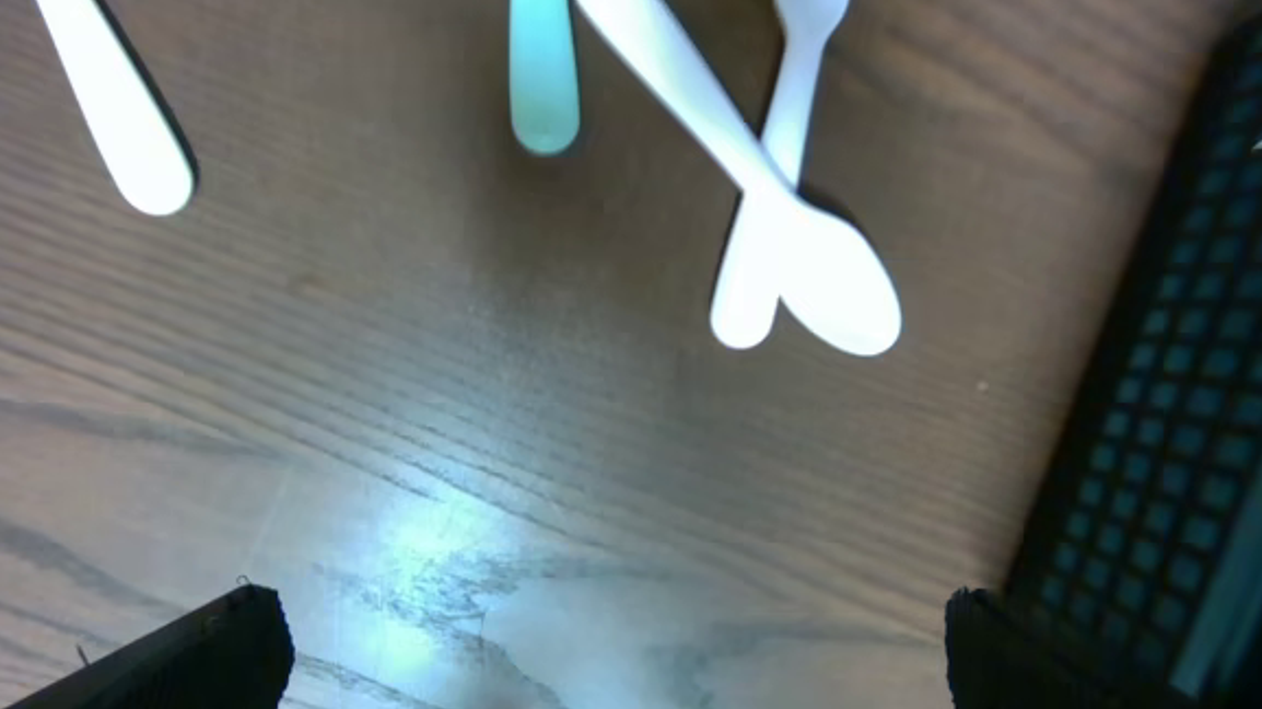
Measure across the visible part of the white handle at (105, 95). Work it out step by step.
True size ≈ 2.1 cm
Endpoints: (81, 108), (140, 79)
Apparent size = √((140 − 81)² + (108 − 79)²) = 66 px
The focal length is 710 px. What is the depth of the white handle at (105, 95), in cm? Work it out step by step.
Depth = focal length × true size / apparent size = 710 × 2.1 / 66 = 22.6 cm
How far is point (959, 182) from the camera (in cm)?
25.0
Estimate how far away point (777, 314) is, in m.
0.250
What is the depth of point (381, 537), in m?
0.248
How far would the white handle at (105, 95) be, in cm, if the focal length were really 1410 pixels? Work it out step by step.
Depth = focal length × true size / apparent size = 1410 × 2.1 / 66 = 44.9 cm
